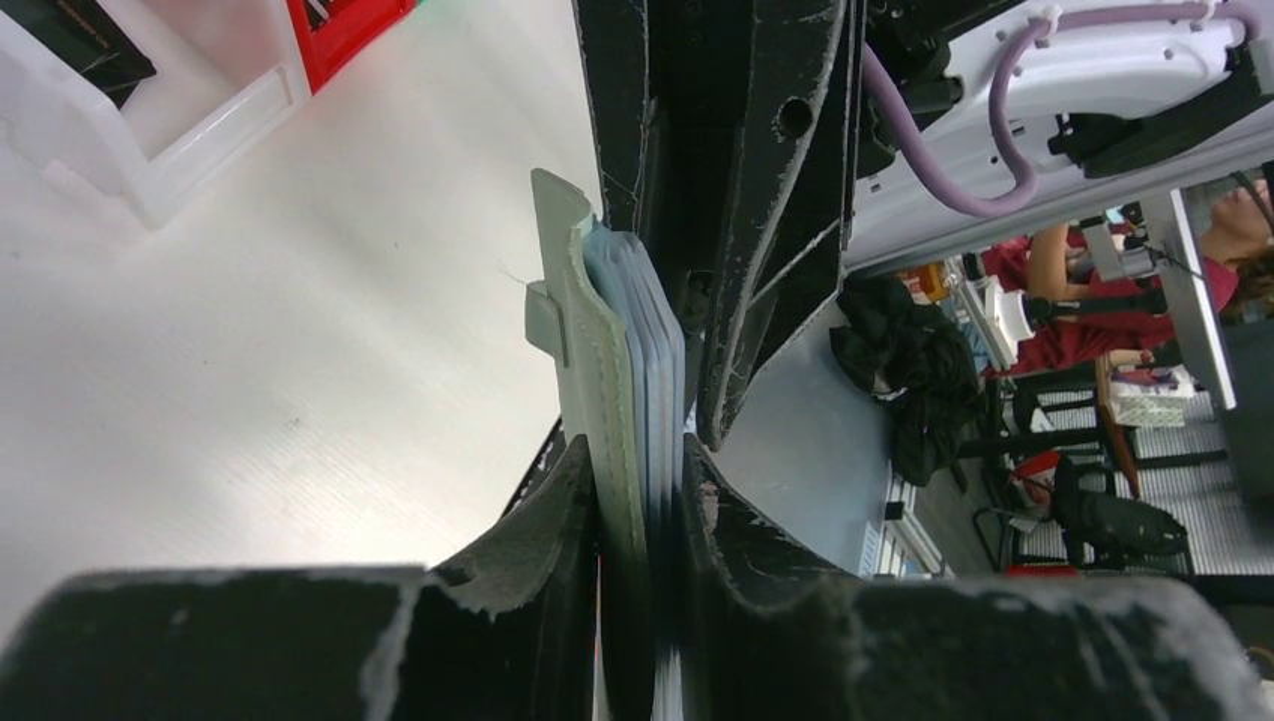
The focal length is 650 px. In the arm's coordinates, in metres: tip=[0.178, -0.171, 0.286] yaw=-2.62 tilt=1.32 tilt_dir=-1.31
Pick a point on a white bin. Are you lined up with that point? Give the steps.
White bin: pixel (241, 105)
Where the gripper would land if lowered straight down: (258, 522)
Error right in the picture: about -0.057 m
Error up in the picture: about 0.204 m
Picture right, in the arm's axes = (cos(yaw), sin(yaw)) = (cos(-2.62), sin(-2.62)) = (-0.867, -0.498)
Picture up, in the arm's axes = (-sin(yaw), cos(yaw)) = (0.498, -0.867)
Move = error right * picture right + error up * picture up = -0.057 * (-0.867, -0.498) + 0.204 * (0.498, -0.867) = (0.151, -0.148) m
New position = tip + move = (0.178, -0.171) + (0.151, -0.148) = (0.329, -0.319) m
Length of the move = sqrt(0.151^2 + (-0.148)^2) = 0.211 m
Lined up (within 0.02 m)? 0.211 >= 0.02, so no
